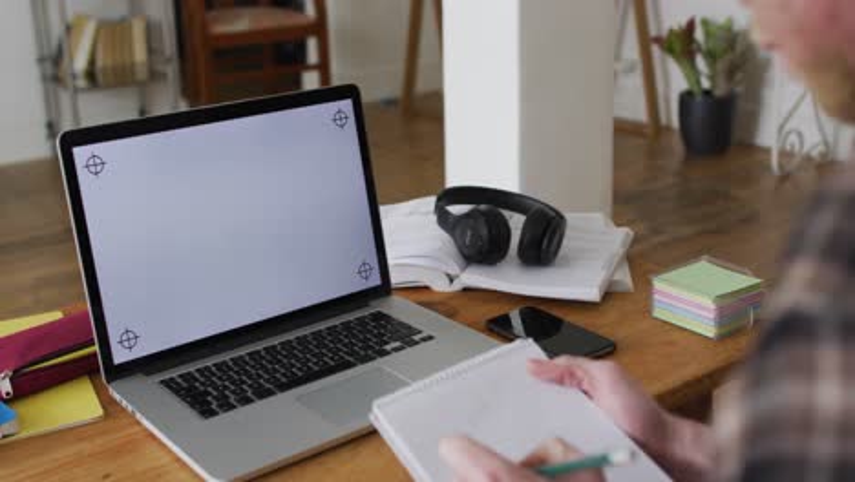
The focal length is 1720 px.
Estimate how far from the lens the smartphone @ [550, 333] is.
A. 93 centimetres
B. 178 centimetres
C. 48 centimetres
B
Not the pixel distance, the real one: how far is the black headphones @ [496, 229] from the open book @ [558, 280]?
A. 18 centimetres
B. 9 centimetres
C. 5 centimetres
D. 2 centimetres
B
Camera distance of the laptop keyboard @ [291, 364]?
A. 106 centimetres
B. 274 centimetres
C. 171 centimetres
C
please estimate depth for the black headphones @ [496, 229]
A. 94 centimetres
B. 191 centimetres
B
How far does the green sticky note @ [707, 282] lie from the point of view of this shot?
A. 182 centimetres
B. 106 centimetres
A
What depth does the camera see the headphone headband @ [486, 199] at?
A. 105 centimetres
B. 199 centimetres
B
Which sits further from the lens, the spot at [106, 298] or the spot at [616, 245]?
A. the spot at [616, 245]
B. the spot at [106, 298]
A
